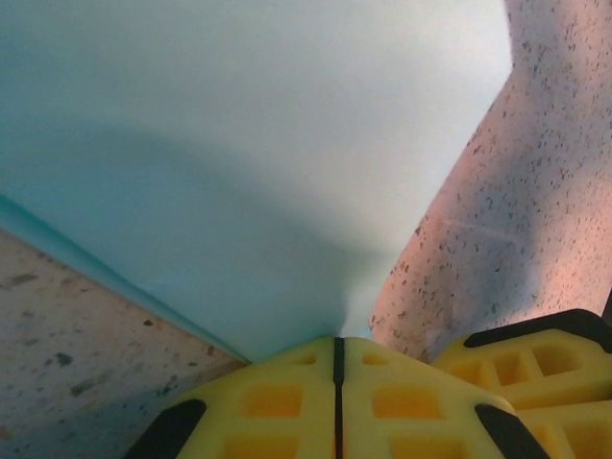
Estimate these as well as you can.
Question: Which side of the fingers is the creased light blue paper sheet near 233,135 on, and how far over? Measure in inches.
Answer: left by 0.7

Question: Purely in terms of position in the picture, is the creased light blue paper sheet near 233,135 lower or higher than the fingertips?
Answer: higher

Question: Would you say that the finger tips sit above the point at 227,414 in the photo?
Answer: yes

